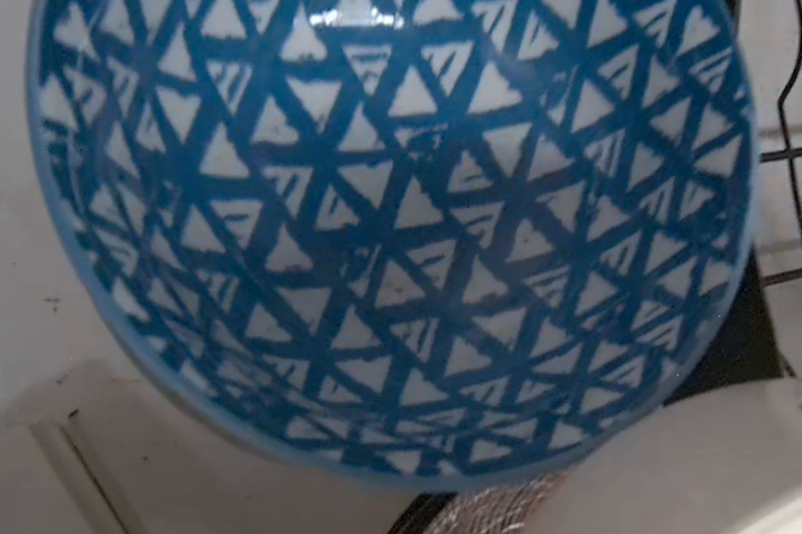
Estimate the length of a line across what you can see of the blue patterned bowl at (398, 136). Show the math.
Real span ≈ 11.7 cm
Opposite edges: (38, 170), (744, 71)
Span in the image = √((744 - 38)² + (170 - 71)²) = 713 px
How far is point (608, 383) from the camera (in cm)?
13.1
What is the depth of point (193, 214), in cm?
14.5
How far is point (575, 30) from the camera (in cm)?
16.2
